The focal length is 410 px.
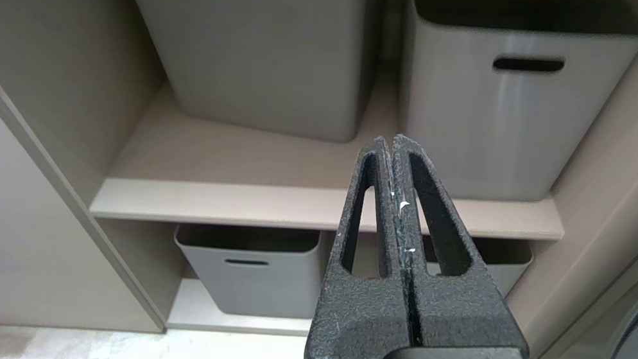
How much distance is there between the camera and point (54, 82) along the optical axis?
56.5 cm

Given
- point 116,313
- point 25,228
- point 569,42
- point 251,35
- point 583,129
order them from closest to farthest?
point 569,42 < point 583,129 < point 251,35 < point 25,228 < point 116,313

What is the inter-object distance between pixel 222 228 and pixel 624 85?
0.717 meters

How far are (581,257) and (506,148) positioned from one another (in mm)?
201

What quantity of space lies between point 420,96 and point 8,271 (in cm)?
78.4

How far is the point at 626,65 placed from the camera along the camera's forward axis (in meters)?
0.419

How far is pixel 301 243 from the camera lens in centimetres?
80.6

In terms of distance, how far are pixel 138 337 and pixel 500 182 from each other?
84.2cm

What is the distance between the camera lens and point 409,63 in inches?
19.95

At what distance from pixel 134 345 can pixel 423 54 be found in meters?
0.887

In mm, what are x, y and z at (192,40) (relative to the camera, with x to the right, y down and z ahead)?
(-188, -208, 627)

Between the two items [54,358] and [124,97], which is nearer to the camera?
[124,97]

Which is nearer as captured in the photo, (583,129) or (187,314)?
(583,129)

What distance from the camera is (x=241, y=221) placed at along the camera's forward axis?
63.5 cm

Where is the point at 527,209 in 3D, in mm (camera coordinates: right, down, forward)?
(326, 46, 619)

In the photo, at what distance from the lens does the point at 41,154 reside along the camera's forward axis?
1.833 ft

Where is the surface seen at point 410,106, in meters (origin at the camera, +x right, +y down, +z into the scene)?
(0.117, -0.094, 0.517)

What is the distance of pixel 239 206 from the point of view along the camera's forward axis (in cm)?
64.8

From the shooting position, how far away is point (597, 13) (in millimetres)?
486

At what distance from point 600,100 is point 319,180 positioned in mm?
408

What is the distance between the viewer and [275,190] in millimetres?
666

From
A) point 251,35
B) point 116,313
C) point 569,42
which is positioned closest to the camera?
point 569,42

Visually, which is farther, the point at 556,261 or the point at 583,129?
the point at 556,261
